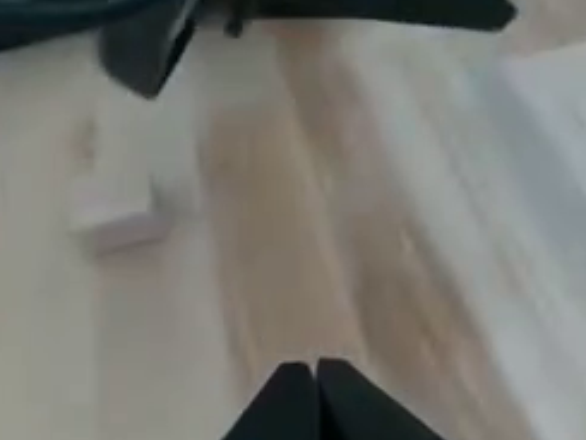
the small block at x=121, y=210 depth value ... 28.9 cm
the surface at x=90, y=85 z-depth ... 37.6 cm
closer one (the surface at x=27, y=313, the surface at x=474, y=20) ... The surface at x=474, y=20
